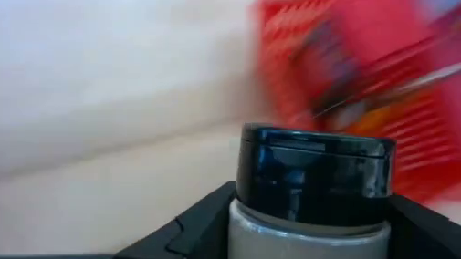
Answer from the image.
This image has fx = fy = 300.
Measure longest side of the black cap at pixel 314,175. Answer in millimetres. No need to be exact.
41 millimeters

Determine whether the black cap at pixel 314,175 is wider than 10 millimeters.
Yes

please estimate depth for the black cap at pixel 314,175
Answer in millimetres. No need to be exact.
72 millimeters

How far off is the small bottle at pixel 310,228 from whoever took this picture? Answer in millimetres. No need to be exact.
73 millimeters

